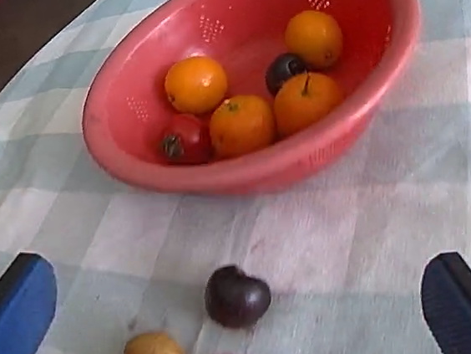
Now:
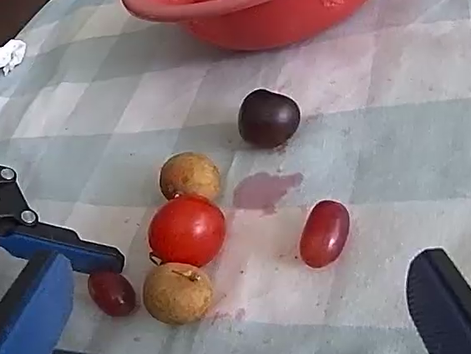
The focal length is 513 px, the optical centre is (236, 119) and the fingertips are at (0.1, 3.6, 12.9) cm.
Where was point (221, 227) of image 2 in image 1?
out of view
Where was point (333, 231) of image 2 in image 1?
out of view
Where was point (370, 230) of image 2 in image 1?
out of view
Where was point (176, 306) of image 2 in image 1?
out of view
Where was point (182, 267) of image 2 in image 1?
out of view
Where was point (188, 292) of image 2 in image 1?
out of view
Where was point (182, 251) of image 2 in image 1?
out of view
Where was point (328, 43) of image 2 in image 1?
[308, 195]
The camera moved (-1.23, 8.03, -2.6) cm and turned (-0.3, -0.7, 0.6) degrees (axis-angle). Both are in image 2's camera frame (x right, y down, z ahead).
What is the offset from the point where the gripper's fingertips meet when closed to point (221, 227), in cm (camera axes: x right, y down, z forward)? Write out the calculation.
Match in image 1: out of view, so can't triangulate
Depth ≈ 21.5 cm
Right of the camera = (x - centre x) × depth / focal length = (221 - 236) × 21.5 / 513 = -0.6 cm
Down from the camera = (y - centre y) × depth / focal length = (227 - 119) × 21.5 / 513 = 4.5 cm
Offset = (right, down, depth) - fingertips = (-0.6, 4.5, 21.5) - (0.1, 3.6, 12.9) = (-0.7, 0.9, 8.6) cm
Is that point where the fingertips would close? no
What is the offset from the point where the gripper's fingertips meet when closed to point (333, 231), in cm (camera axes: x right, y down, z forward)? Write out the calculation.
Match in image 1: out of view, so can't triangulate
Depth ≈ 18.9 cm
Right of the camera = (x - centre x) × depth / focal length = (333 - 236) × 18.9 / 513 = 3.6 cm
Down from the camera = (y - centre y) × depth / focal length = (231 - 119) × 18.9 / 513 = 4.1 cm
Offset = (right, down, depth) - fingertips = (3.6, 4.1, 18.9) - (0.1, 3.6, 12.9) = (3.5, 0.5, 6.0) cm
Is that point where the fingertips would close? no
